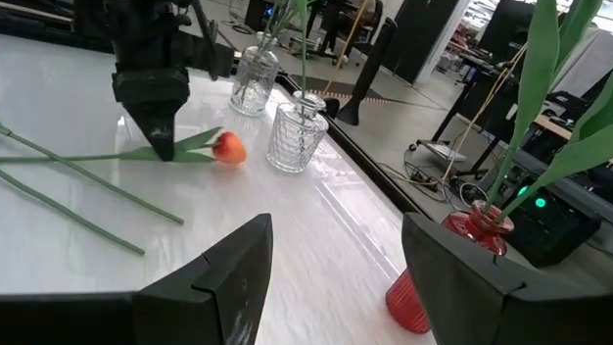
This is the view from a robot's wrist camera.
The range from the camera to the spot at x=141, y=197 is 315 mm.
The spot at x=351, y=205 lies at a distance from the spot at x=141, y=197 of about 258 mm.
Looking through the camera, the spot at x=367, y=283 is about 330 mm away.
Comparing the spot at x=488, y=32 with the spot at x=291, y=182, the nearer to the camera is the spot at x=291, y=182.
